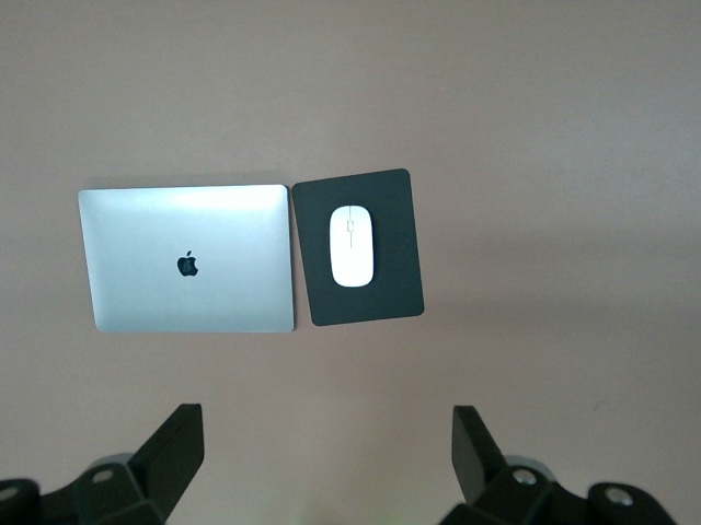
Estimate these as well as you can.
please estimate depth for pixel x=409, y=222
59.1 centimeters.

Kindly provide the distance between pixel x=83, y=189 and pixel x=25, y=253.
13.8 centimeters.

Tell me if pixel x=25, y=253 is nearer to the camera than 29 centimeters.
No.

